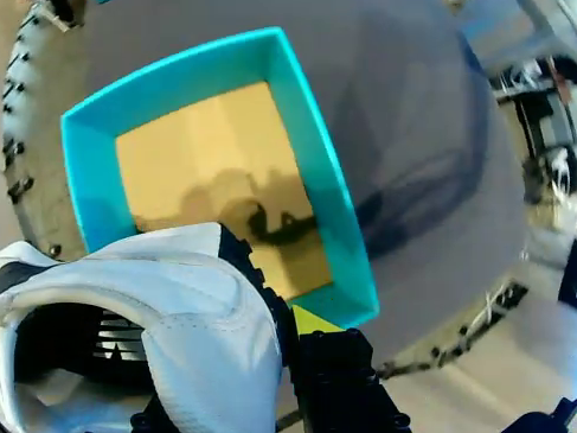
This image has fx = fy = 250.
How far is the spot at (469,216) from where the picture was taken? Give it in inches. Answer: ~18.2 inches
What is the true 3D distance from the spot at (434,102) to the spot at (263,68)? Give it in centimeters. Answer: ~37.0 centimeters
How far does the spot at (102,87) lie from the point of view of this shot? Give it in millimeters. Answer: ~329 millimeters
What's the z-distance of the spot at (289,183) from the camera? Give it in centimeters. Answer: ~38.8 centimeters
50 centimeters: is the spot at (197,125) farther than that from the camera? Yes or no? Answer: no
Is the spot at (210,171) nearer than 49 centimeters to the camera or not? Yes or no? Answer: yes
